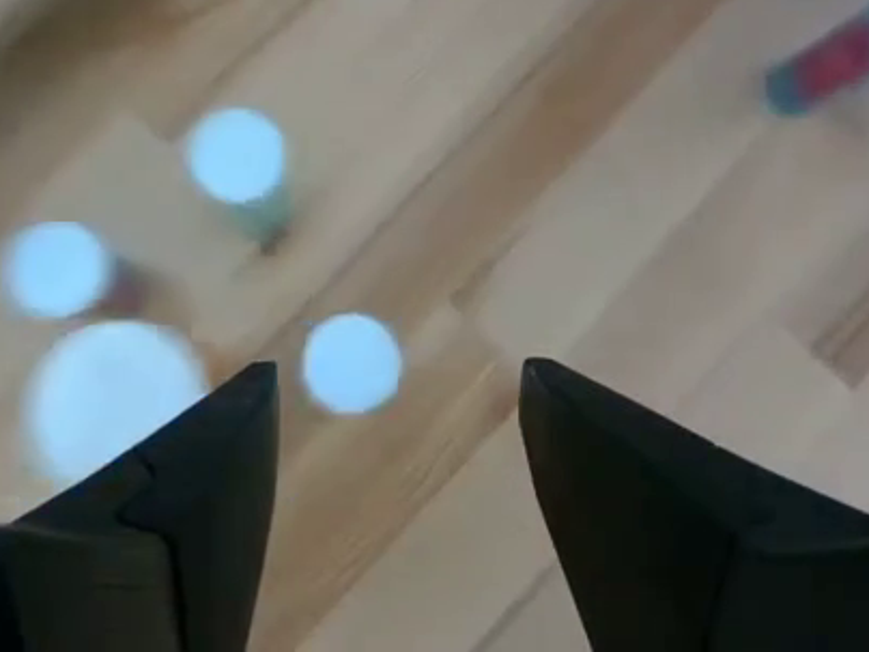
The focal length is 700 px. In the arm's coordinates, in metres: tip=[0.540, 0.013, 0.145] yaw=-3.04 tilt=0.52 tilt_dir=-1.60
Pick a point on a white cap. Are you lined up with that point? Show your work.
White cap: at (117, 381)
Going straight down, the gripper lands at: (357, 394)
Error right in the image ≈ -0.061 m
Error up in the image ≈ 0.003 m
Image right, in the arm's axes = (cos(yaw), sin(yaw)) = (cos(-3.04), sin(-3.04)) = (-0.995, -0.101)
Image up, in the arm's axes = (-sin(yaw), cos(yaw)) = (0.101, -0.995)
Move = error right * image right + error up * image up = -0.061 * (-0.995, -0.101) + 0.003 * (0.101, -0.995) = (0.061, 0.003) m
Target = tip + move = (0.540, 0.013) + (0.061, 0.003) = (0.601, 0.016) m
Distance to move = sqrt(0.061^2 + 0.003^2) = 0.061 m
Lined up (within 0.02 m)? 0.061 >= 0.02, so no
